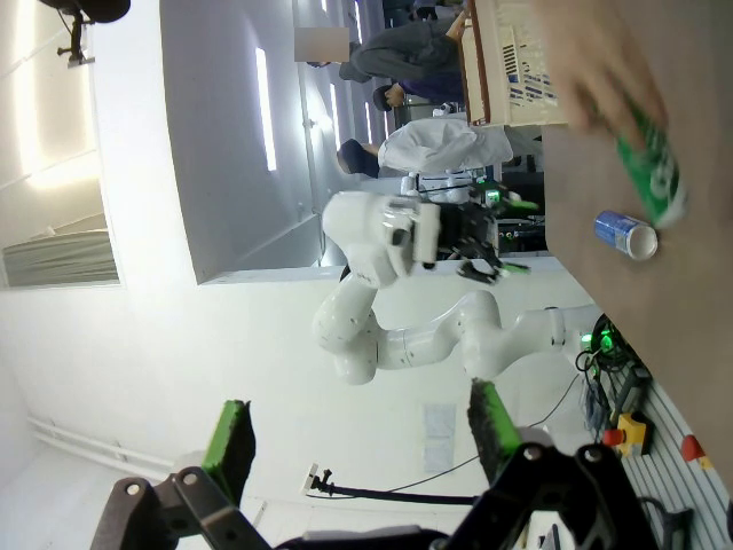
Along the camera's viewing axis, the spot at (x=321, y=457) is 2.55 meters out.
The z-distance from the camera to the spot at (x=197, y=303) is 2.28 meters.
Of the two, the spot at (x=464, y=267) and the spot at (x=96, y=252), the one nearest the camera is the spot at (x=464, y=267).
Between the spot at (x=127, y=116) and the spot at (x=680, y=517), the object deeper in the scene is the spot at (x=127, y=116).
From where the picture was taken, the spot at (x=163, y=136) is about 1.98 meters away.
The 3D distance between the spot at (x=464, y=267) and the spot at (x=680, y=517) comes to 0.58 meters.
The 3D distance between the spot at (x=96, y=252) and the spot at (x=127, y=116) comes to 1.01 meters.
